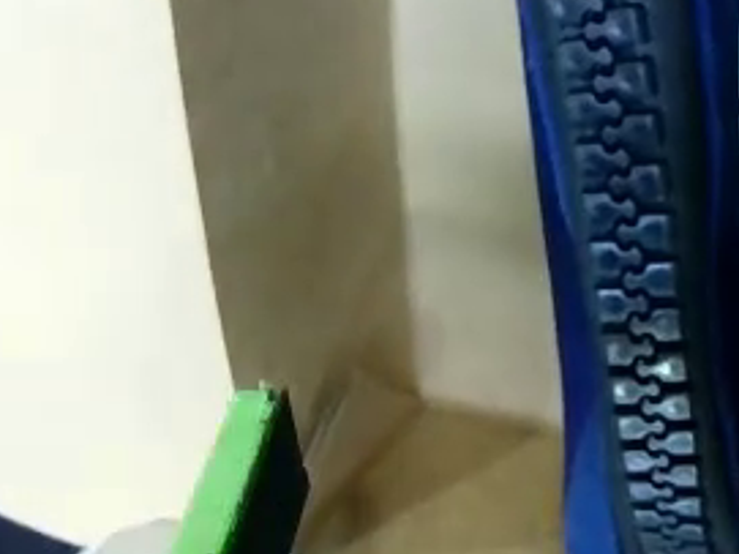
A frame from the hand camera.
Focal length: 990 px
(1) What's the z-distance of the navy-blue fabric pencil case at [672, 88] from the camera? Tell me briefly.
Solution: Somewhere near 13.7 cm.
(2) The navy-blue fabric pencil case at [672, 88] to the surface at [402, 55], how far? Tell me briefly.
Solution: I get 13.3 cm.
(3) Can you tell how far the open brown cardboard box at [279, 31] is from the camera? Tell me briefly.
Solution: It's about 21.5 cm away.
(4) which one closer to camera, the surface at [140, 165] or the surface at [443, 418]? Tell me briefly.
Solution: The surface at [140, 165] is closer.
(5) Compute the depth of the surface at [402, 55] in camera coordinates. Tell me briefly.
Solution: Roughly 26.0 cm from the viewpoint.
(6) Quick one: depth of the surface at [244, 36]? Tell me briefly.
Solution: About 20.5 cm from the camera.
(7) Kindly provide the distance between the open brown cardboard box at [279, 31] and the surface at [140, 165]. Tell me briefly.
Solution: About 4.3 cm apart.
